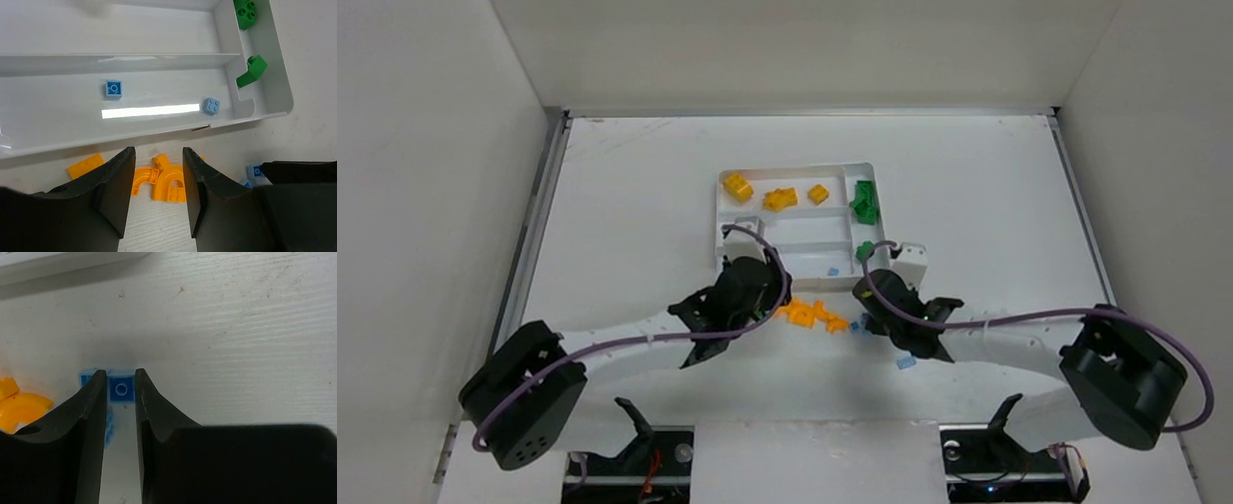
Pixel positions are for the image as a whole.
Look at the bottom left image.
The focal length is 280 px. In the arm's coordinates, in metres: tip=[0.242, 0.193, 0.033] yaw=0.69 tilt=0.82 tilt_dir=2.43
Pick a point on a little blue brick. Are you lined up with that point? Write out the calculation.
Little blue brick: at (122, 390)
Where the gripper would land if it went straight down: (126, 370)
Gap right in the image ≈ -0.003 m
Gap up in the image ≈ -0.011 m
Image right, in the arm's axes = (cos(yaw), sin(yaw)) = (cos(0.69), sin(0.69)) = (0.771, 0.637)
Image up, in the arm's axes = (-sin(yaw), cos(yaw)) = (-0.637, 0.771)
Move = gap right · image right + gap up · image up = -0.003 · (0.771, 0.637) + (-0.011) · (-0.637, 0.771) = (0.005, -0.010) m
Target = tip + move = (0.242, 0.193) + (0.005, -0.010) = (0.247, 0.183) m
Length of the move = √(0.005² + (-0.010)²) = 0.011 m
Lined up (within 0.02 m)? 0.011 < 0.02, so yes
